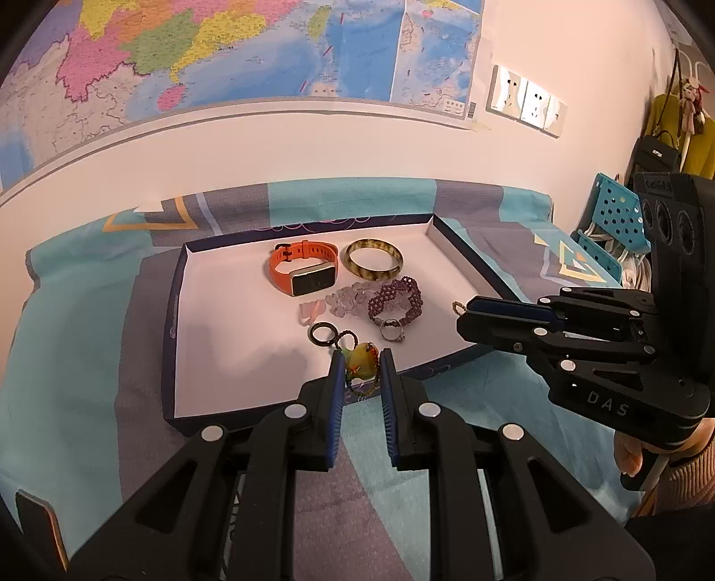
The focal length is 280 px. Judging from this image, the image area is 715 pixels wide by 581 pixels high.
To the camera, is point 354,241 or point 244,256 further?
point 354,241

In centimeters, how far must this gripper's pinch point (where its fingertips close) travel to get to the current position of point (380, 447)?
7.3

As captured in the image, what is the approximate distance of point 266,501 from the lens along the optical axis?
1.73 inches

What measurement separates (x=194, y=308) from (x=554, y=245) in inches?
21.42

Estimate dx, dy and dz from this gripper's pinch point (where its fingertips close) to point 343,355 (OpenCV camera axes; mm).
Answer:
(-7, -6, -13)

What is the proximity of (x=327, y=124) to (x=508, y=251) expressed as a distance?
0.301 m

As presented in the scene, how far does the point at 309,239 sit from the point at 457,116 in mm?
300

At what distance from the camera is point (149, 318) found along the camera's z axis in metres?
0.196

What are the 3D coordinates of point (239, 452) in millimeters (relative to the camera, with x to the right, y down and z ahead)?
(-34, 47, 63)

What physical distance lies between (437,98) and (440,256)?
0.237 meters

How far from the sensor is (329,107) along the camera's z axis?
0.939ft

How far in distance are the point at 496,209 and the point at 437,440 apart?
51.5 centimetres

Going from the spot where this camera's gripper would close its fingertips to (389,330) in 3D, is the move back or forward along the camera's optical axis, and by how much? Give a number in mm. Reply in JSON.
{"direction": "forward", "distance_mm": 96}

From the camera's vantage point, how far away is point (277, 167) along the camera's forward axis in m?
0.315

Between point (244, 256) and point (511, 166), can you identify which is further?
point (511, 166)

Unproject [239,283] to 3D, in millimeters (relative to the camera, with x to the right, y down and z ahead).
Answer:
(-114, -5, 243)

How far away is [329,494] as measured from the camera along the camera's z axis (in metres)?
0.128

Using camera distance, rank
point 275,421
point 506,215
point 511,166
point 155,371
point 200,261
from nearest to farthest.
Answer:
point 275,421 → point 155,371 → point 200,261 → point 511,166 → point 506,215

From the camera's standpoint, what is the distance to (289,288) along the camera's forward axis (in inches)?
9.17

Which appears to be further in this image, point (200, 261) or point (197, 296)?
point (200, 261)

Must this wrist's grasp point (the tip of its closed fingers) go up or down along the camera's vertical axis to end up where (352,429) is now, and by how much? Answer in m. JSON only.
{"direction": "down", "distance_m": 0.057}

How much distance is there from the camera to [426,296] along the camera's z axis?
26.4 centimetres

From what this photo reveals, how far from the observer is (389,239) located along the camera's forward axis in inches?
12.77

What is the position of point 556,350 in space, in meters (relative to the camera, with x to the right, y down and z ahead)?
(0.087, 0.027, 0.097)

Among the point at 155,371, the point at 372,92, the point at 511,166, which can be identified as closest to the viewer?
the point at 155,371

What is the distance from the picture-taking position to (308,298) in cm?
24.1

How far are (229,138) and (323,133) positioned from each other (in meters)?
0.118
